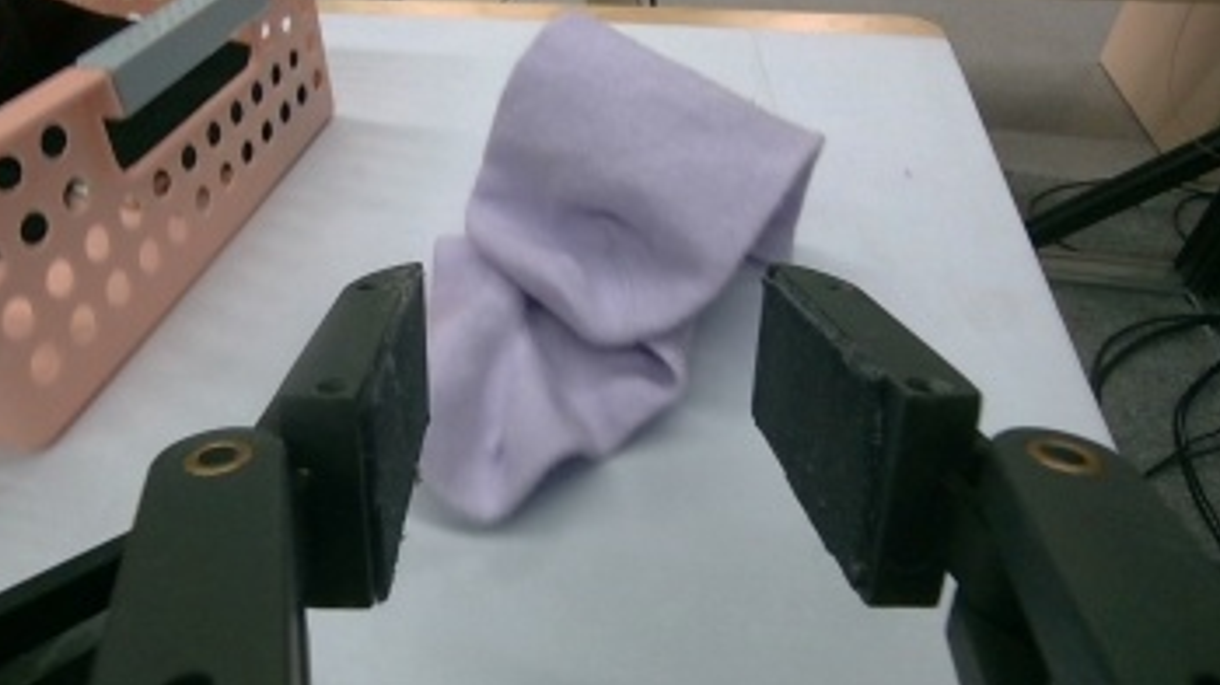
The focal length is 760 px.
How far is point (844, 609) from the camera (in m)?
0.155
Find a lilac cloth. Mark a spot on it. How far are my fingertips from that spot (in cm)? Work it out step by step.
Where the fingertips would meet: pixel (593, 330), depth ~ 11.2 cm
Lilac cloth: pixel (599, 260), depth ~ 20.4 cm
Ahead = object depth - fingertip depth = 20.4 - 11.2 = 9.2 cm
Right of the fingertips ~ 0.9 cm
Down from the fingertips ~ -1.3 cm
Distance = sqrt(ahead**2 + right**2 + down**2) = sqrt(9.2**2 + 0.9**2 + (-1.3)**2) = 9.3 cm
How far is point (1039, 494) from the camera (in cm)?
6.1
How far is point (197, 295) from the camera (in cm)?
24.6
